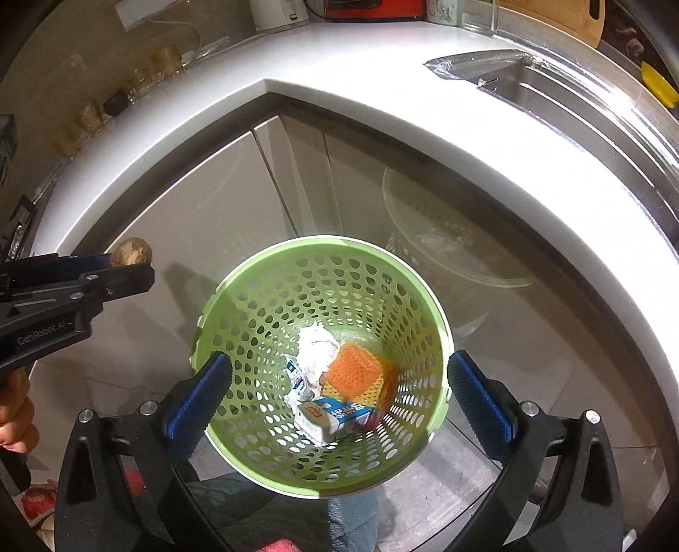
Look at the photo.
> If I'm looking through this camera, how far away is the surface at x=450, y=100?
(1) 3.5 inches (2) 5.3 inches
2
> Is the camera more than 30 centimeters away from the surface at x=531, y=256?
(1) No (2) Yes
1
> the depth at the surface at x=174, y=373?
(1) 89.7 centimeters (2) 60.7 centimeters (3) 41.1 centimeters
3
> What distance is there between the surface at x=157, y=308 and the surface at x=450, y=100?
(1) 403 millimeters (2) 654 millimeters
1
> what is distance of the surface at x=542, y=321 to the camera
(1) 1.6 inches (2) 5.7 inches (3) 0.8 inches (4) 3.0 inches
2
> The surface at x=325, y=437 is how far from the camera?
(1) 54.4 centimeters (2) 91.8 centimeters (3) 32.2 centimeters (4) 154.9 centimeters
3
